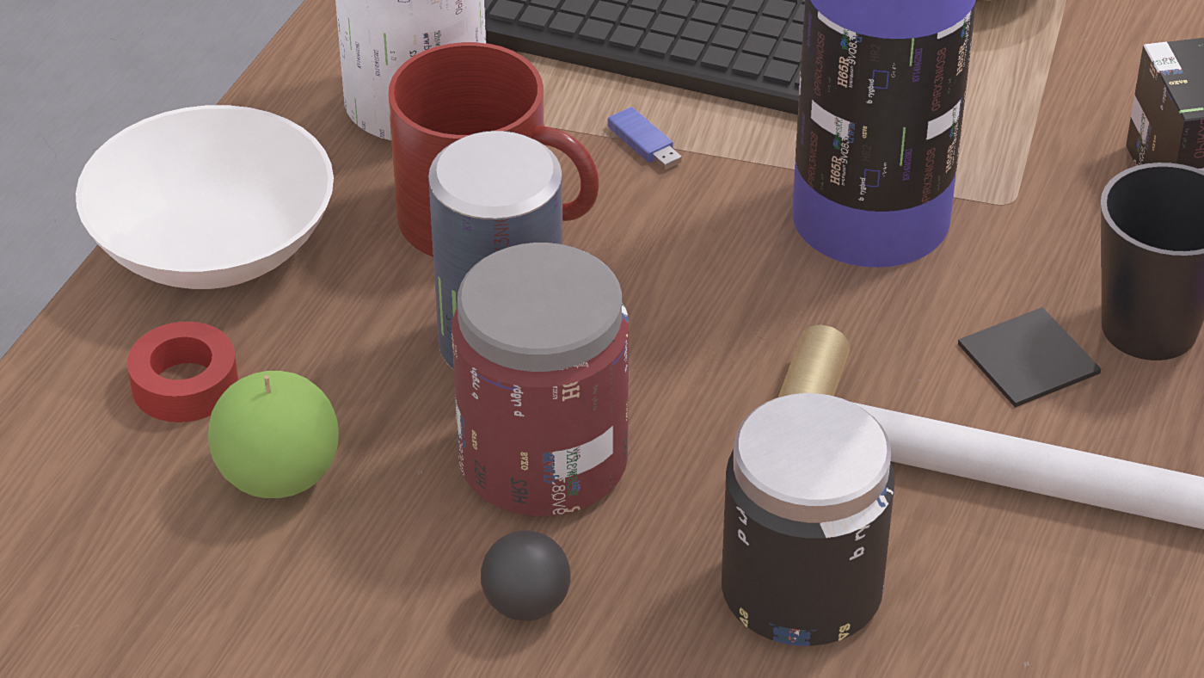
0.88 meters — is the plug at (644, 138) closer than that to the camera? no
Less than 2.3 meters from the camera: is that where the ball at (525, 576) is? yes
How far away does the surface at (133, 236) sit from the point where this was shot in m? I'd say 1.48 meters.
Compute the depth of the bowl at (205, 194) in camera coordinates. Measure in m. Looks like 1.51 meters.
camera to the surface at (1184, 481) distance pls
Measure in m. The depth is 1.32 meters.
